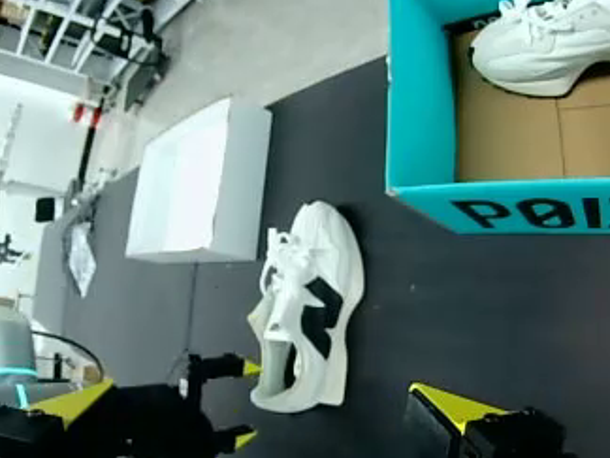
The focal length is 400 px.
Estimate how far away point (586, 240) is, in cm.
31.3
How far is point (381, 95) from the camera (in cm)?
55.1
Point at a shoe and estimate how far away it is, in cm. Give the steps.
Pixel: (311, 281)
Opposite edges: (286, 411), (324, 203)
Span in pixels = sqrt((324 - 286)**2 + (411 - 203)**2) = 211 px
True span ~ 28.2 cm
Distance = focal length * true span / span in pixels = 400 * 28.2 / 211 = 53.5 cm
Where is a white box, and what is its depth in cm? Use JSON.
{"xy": [198, 196], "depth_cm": 88.9}
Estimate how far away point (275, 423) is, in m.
0.603
